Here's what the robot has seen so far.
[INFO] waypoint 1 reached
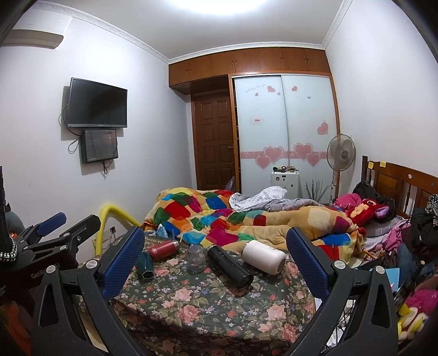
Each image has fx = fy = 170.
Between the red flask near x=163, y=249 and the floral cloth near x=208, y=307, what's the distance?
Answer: 0.295 metres
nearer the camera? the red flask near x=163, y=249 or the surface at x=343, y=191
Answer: the red flask near x=163, y=249
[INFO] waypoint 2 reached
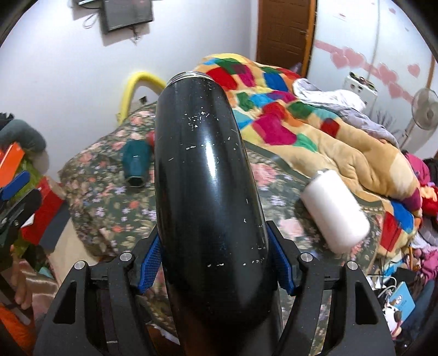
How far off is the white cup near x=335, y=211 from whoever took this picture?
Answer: 0.209 metres
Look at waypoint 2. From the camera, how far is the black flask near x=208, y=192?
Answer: 0.074 metres
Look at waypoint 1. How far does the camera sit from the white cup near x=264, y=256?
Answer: 0.462 metres
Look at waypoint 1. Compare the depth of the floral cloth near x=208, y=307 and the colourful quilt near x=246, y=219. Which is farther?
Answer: the colourful quilt
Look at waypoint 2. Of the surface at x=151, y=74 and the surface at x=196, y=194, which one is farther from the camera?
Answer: the surface at x=151, y=74
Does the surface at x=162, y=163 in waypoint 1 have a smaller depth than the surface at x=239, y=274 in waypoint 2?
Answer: nope
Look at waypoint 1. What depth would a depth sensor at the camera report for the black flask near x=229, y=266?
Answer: 0.463 metres
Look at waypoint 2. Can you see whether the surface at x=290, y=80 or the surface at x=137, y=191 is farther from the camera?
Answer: the surface at x=290, y=80
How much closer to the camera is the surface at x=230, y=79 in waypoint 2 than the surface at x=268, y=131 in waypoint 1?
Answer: 1.494 metres
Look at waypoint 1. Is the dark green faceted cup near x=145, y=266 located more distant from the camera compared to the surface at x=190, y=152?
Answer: nope
